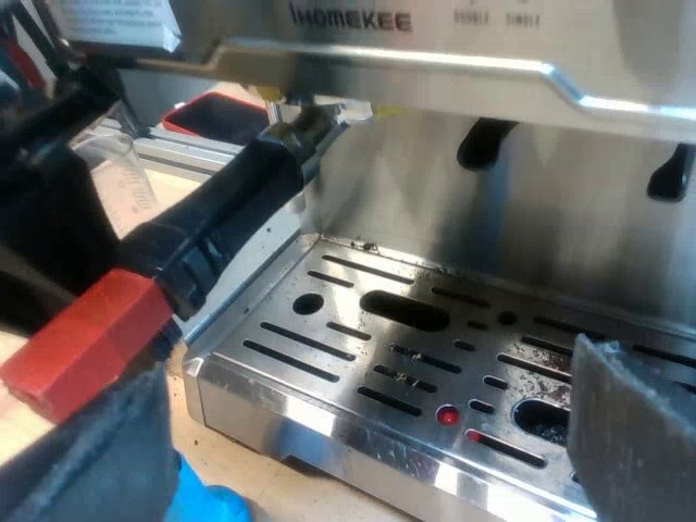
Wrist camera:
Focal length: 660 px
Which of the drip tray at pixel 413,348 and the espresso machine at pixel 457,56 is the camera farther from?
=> The drip tray is further.
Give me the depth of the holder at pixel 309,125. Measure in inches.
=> 10.3 in or so.
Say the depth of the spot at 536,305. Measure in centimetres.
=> I'd estimate 35.9 cm.
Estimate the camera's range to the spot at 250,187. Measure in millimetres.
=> Around 238 mm.
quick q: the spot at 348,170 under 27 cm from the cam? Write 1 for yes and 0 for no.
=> 0
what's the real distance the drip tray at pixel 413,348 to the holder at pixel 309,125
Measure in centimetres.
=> Best guess: 13.9 cm.
